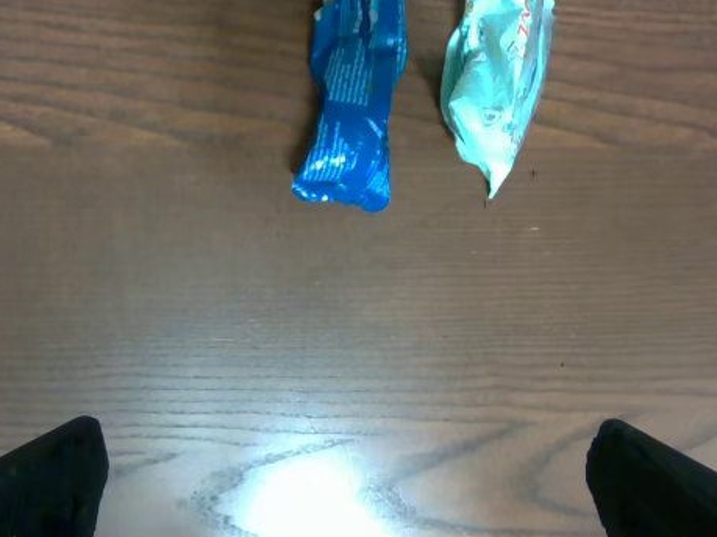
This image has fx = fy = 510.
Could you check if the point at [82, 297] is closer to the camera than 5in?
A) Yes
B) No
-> B
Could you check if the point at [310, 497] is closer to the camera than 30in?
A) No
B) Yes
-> B
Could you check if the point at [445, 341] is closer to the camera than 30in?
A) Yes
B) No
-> A
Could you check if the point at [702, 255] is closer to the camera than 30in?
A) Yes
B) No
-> A
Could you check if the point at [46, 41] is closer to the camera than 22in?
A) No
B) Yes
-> B
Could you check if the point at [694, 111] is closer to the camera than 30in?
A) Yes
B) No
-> A
